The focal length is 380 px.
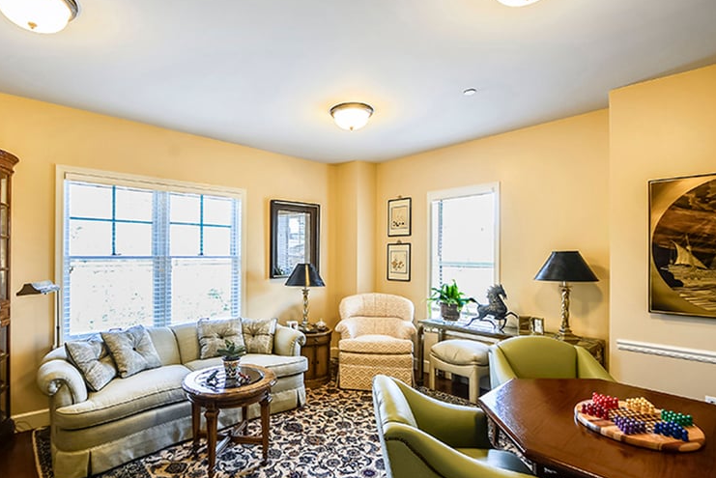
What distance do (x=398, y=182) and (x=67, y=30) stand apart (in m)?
3.94

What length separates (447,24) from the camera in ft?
7.35

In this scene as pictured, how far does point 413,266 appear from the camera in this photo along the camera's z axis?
5.17 meters

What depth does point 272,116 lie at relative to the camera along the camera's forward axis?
12.0 feet

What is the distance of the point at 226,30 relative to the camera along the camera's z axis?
225 cm

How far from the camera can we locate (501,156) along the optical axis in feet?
14.2

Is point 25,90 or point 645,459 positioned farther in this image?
point 25,90

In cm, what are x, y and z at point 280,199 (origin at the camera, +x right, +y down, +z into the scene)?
(-103, -52, 500)

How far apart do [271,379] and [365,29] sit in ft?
8.09

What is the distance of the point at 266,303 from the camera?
4803 mm

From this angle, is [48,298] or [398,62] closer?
[398,62]

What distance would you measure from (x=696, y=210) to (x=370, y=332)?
333cm

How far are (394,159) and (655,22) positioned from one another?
336 cm

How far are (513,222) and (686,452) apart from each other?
289 cm

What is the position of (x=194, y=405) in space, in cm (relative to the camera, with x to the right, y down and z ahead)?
(-123, 125, 275)

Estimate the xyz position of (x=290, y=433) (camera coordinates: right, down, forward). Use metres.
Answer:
(-0.58, 1.67, 3.19)

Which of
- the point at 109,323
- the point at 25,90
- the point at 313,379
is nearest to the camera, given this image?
the point at 25,90

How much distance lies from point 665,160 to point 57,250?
16.5ft

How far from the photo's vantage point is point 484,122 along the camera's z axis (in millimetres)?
3924

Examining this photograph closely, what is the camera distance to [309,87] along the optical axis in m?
3.03

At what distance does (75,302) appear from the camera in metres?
3.40

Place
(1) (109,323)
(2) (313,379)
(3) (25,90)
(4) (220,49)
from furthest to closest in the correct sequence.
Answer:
(2) (313,379) > (1) (109,323) > (3) (25,90) > (4) (220,49)

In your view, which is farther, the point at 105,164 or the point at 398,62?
the point at 105,164
